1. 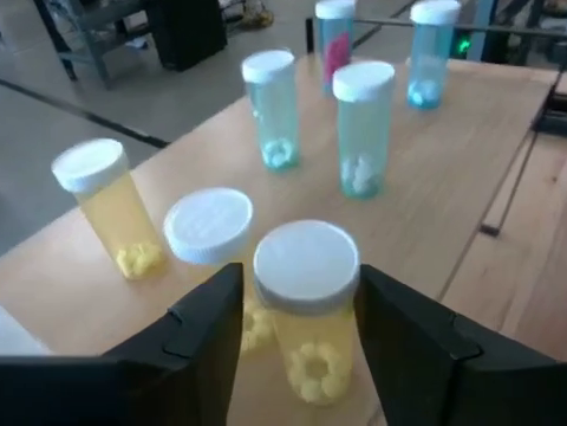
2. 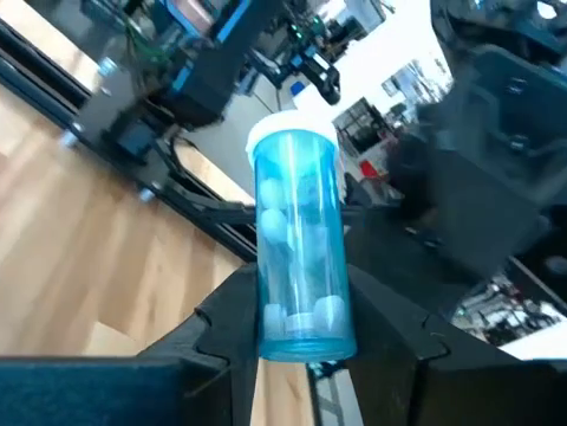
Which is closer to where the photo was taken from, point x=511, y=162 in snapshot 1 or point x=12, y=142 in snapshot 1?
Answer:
point x=511, y=162 in snapshot 1
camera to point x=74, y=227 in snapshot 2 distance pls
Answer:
35.9 cm
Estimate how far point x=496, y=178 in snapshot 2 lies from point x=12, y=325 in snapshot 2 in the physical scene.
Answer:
31.7 cm
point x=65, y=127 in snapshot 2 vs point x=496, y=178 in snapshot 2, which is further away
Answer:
point x=65, y=127 in snapshot 2
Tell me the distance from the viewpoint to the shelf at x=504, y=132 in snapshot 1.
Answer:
23.0 cm
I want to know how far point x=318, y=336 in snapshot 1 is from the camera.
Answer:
9.8 cm
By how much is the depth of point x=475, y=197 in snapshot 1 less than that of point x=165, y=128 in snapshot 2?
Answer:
25.4 cm
